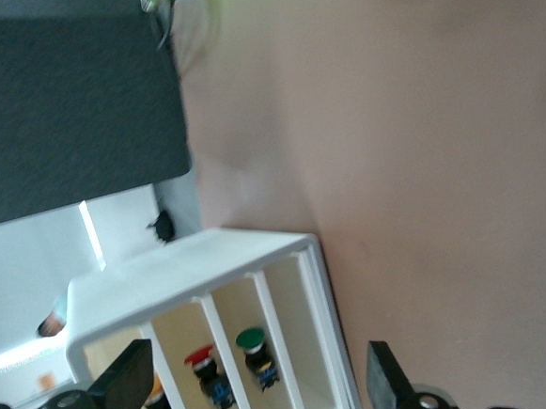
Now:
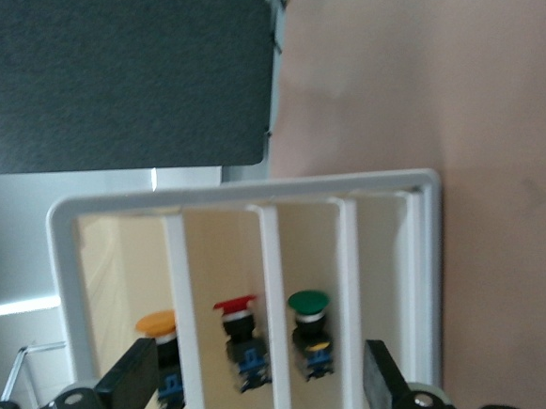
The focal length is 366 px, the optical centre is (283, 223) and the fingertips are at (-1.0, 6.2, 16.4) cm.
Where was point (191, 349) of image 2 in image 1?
[176, 397]
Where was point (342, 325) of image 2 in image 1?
[276, 349]
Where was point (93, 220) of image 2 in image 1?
[93, 345]
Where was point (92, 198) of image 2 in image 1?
[90, 333]
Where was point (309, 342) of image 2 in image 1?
[258, 365]
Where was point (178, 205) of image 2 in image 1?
[146, 316]
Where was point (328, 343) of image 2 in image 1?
[270, 362]
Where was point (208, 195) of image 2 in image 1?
[164, 304]
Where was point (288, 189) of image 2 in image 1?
[216, 280]
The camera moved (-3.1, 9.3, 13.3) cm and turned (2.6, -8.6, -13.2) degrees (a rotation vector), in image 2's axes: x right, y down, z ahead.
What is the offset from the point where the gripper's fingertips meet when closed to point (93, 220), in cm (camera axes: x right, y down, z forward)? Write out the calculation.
Same point in image 1: (93, 345)
Lens distortion: small
With the camera's turn undone = (93, 345) rotated by (-2.6, 8.6, 13.2) degrees = (133, 316)
Shift in y = 316 - 220 = 96 px
Pixels from centre = 316 - 223 = 93 px
Depth = (focal length · move down - pixels from centre · move ahead) / shift = (366 · 9.3 - 93 · 13.3) / 96 = (3403.8 - 1236.9) / 96 = 2166.9 / 96 = 22.6 cm
Right of the camera = (x - centre x) · depth / focal length = (93 - 283) · 22.6 / 366 = -11.7 cm
Down from the camera = (y - centre y) · depth / focal length = (220 - 223) · 22.6 / 366 = -0.2 cm
From the fingertips = (right, down, depth) - fingertips = (-11.7, -0.2, 22.6) - (-1.0, 6.2, 16.4) = (-10.7, -6.4, 6.2) cm
Is that point where the fingertips would close? no
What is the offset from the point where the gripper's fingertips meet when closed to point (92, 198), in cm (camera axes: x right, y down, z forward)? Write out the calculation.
Same point in image 1: (90, 333)
Lens distortion: small
With the camera's turn undone = (90, 333) rotated by (-2.6, 8.6, 13.2) degrees = (133, 305)
Shift in y = 305 - 198 = 107 px
Pixels from centre = 305 - 223 = 82 px
Depth = (focal length · move down - pixels from centre · move ahead) / shift = (366 · 9.3 - 82 · 13.3) / 107 = (3403.8 - 1090.6) / 107 = 2313.2 / 107 = 21.6 cm
Right of the camera = (x - centre x) · depth / focal length = (92 - 283) · 21.6 / 366 = -11.3 cm
Down from the camera = (y - centre y) · depth / focal length = (198 - 223) · 21.6 / 366 = -1.5 cm
From the fingertips = (right, down, depth) - fingertips = (-11.3, -1.5, 21.6) - (-1.0, 6.2, 16.4) = (-10.3, -7.7, 5.2) cm
Is that point where the fingertips would close? no
